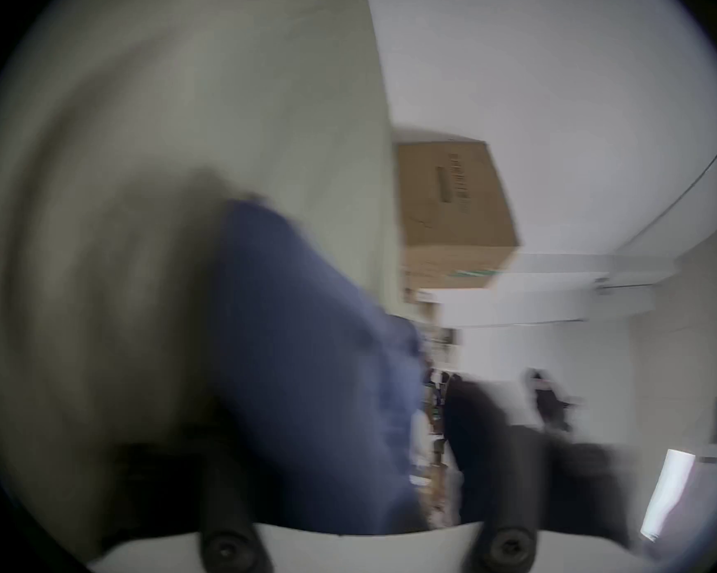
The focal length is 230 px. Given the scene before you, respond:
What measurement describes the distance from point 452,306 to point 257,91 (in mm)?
3098

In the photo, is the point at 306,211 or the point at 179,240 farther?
the point at 306,211

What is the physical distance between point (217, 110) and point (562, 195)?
1.862 meters

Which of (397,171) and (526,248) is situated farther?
(526,248)

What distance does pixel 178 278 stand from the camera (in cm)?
7.9

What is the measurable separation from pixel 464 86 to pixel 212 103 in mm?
1083

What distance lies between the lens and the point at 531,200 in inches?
49.53

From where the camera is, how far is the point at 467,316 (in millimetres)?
2851

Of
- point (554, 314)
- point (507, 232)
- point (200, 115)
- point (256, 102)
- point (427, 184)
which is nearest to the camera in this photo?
point (200, 115)

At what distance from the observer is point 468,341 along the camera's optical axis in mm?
2839

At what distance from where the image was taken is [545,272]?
2155 millimetres

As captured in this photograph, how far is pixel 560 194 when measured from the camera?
1115mm

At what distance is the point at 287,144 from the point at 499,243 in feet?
2.792

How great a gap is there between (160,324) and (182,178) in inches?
2.43

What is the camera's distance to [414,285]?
4.148 feet

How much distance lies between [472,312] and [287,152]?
3.142 metres

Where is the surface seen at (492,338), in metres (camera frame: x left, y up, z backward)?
(-1.801, -0.719, -2.784)

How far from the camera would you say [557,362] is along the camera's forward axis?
248.2cm

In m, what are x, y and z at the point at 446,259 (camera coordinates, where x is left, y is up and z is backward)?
(-0.363, 0.111, -0.924)

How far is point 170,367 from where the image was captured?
72 millimetres

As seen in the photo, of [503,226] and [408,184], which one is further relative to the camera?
[408,184]

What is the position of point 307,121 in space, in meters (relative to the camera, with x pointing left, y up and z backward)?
(0.051, 0.160, -0.188)

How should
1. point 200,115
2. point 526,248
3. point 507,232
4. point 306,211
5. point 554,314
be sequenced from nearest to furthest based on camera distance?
point 200,115 < point 306,211 < point 507,232 < point 526,248 < point 554,314
